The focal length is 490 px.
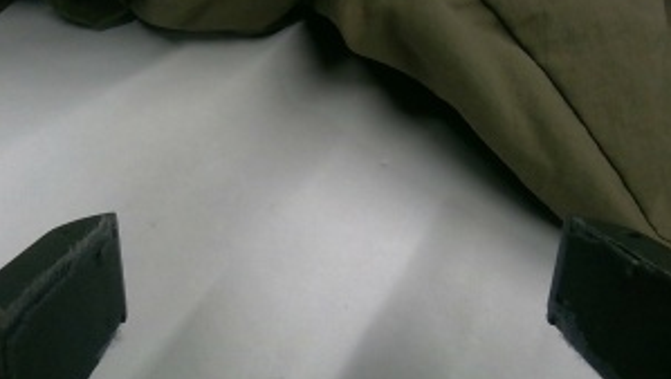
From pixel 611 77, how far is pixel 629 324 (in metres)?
0.124

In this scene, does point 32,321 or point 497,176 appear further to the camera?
point 497,176

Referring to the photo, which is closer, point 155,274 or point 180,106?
point 155,274

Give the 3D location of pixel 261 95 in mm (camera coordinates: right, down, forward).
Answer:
(-26, -32, 167)

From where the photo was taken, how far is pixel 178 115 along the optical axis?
6.10 inches

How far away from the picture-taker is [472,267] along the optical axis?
0.484 ft

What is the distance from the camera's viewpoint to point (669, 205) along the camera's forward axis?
6.83 inches

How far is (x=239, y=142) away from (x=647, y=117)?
0.464ft

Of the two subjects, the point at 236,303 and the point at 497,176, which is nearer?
the point at 236,303

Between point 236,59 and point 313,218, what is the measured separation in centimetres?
6.9

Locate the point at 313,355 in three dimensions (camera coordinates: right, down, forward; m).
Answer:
(-0.006, 0.042, 0.123)

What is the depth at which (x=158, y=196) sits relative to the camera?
5.41 inches

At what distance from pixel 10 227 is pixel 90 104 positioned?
0.154ft

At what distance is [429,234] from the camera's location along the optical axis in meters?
0.151

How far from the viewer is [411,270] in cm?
14.3

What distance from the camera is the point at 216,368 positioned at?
116mm

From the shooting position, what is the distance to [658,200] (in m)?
0.173
